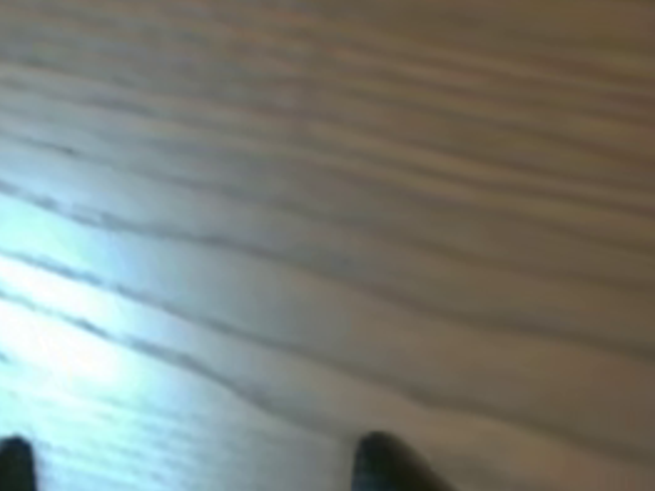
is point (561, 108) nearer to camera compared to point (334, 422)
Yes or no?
yes
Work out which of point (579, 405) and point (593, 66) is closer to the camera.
point (593, 66)
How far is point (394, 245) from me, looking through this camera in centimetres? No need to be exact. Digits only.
21
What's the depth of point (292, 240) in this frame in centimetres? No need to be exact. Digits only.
21
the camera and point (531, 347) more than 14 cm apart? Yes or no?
yes
